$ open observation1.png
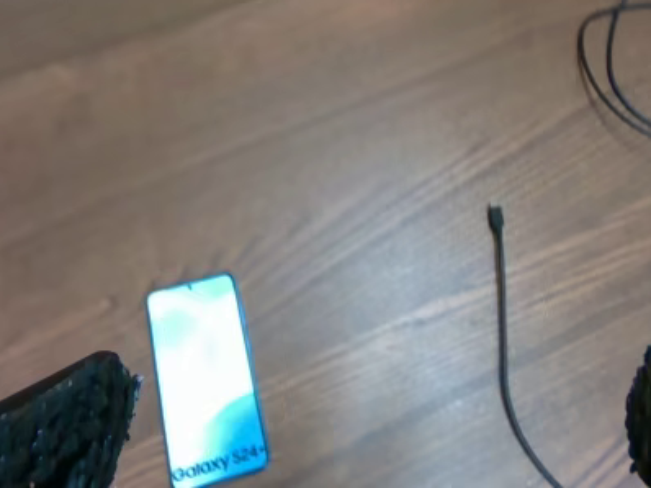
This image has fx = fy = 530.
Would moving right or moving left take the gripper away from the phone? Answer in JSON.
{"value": "right"}
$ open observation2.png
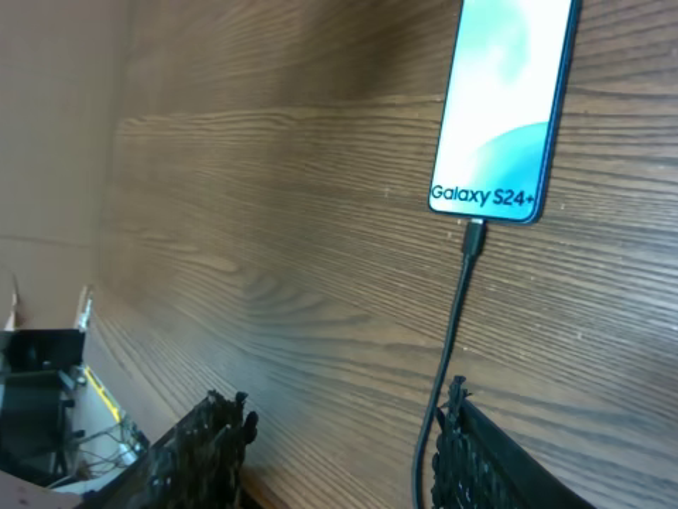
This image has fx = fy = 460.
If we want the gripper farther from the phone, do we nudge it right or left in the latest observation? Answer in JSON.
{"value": "left"}
